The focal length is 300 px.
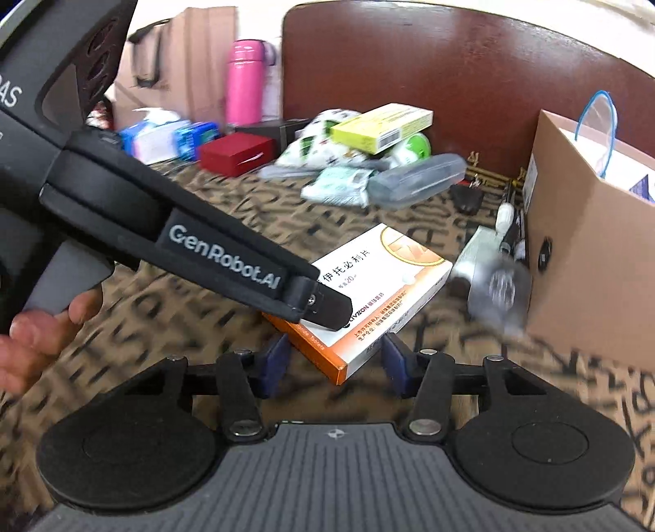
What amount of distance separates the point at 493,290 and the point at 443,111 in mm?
287

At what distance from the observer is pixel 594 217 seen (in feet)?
0.377

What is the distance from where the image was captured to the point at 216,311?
0.187 m

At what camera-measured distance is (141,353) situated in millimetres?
155

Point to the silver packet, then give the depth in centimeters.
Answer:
(493,282), 19.1 centimeters

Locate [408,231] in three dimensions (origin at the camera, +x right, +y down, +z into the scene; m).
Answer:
(0.065, -0.032, 0.270)

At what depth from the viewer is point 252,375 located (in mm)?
90

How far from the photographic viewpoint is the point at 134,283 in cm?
20.5

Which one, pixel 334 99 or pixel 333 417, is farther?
pixel 334 99

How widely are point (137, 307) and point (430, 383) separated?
198 mm

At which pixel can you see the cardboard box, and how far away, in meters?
(594, 246), 0.123 meters

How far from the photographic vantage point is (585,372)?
14.7 cm

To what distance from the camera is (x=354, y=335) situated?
152mm

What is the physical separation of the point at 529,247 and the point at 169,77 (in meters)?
0.621

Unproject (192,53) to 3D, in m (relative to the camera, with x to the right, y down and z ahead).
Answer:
(-0.242, -0.358, 0.379)

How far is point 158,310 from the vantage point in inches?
7.22

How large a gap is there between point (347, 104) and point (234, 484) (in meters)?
0.475

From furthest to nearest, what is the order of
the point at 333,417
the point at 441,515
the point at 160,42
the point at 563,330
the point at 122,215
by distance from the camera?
the point at 160,42
the point at 563,330
the point at 333,417
the point at 122,215
the point at 441,515

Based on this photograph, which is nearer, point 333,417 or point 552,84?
point 333,417
